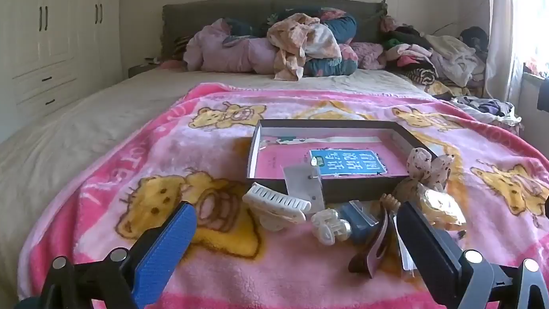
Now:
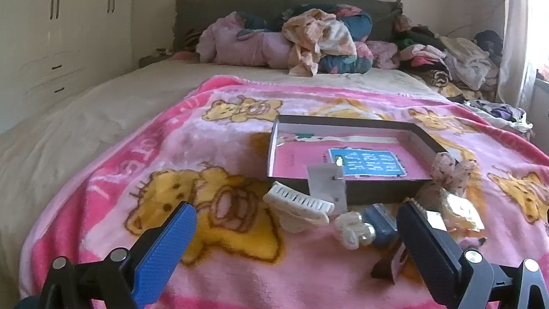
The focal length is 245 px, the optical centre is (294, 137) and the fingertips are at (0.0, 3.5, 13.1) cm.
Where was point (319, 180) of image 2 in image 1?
[296, 179]
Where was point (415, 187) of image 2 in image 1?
[393, 184]
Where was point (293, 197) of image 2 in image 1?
[270, 197]
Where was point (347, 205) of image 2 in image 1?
[324, 203]
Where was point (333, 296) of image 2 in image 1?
[311, 290]
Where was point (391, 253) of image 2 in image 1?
[368, 248]
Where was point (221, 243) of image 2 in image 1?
[205, 242]
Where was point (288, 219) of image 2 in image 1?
[268, 218]
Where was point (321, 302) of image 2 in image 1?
[300, 296]
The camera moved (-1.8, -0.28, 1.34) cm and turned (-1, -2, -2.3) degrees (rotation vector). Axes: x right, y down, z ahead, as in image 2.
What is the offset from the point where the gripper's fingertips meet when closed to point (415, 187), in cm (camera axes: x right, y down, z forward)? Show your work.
Match in image 1: (393, 184)
Lens distortion: too large to triangulate
Depth by eye ≈ 28.9 cm
Right of the camera ≈ 15.8 cm
Down from the camera ≈ 6.6 cm
Offset = (right, down, depth) - fingertips = (15.8, 6.6, 28.9) - (0.0, 3.5, 13.1) = (15.8, 3.1, 15.8) cm
If I closed now, would that point be between the fingertips? no
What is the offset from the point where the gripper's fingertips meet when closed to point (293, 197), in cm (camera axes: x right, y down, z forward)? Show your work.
Match in image 1: (270, 197)
Lens distortion: small
Corrected for the turn = (270, 197) rotated by (1, 2, 2.3) degrees = (276, 191)
Parallax in x = 276 - 293 = -17 px
Pixels from centre = 276 - 294 = -18 px
Depth = (focal length × move right - pixels from centre × move ahead) / parallax = (245 × (-1.8) - (-18) × 1.34) / (-17) = (-441 - (-24.12)) / (-17) = -416.88 / (-17) = 24.5 cm
Right of the camera ≈ -0.2 cm
Down from the camera ≈ 6.2 cm
Offset = (right, down, depth) - fingertips = (-0.2, 6.2, 24.5) - (0.0, 3.5, 13.1) = (-0.2, 2.7, 11.4) cm
If I closed now, would that point be between the fingertips? no
